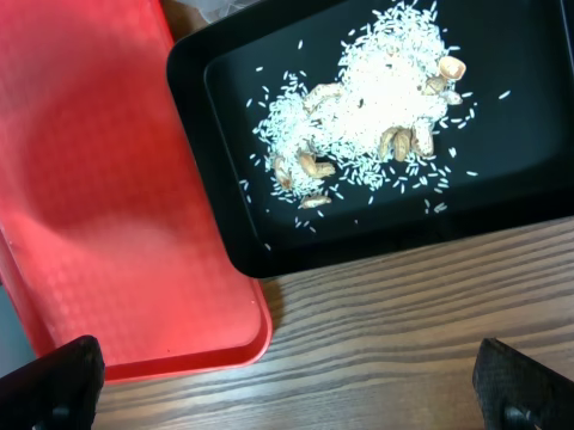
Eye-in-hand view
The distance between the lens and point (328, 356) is 34.8 cm.
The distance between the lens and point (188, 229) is 35.5 cm.
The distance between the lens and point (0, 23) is 35.8 cm.
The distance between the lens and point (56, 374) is 7.6 cm.
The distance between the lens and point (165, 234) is 36.3 cm.
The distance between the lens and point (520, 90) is 25.3 cm.
